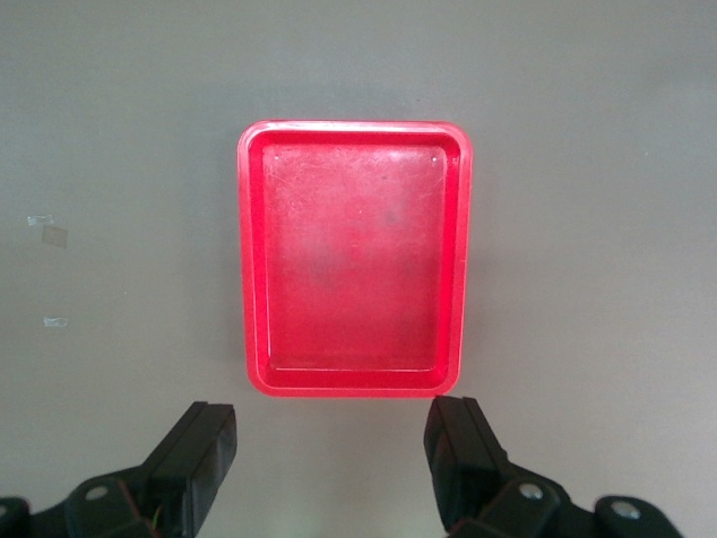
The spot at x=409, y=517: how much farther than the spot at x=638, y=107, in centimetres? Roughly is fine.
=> 11 centimeters
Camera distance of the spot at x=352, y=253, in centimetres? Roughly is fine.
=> 54 centimeters
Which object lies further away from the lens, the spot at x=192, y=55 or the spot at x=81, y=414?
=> the spot at x=81, y=414
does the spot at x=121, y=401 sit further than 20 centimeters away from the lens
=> yes
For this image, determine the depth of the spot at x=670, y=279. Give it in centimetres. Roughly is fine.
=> 54 centimeters
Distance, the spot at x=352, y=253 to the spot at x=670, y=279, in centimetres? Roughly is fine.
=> 40 centimeters
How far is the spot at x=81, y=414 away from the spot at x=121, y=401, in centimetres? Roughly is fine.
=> 6 centimeters
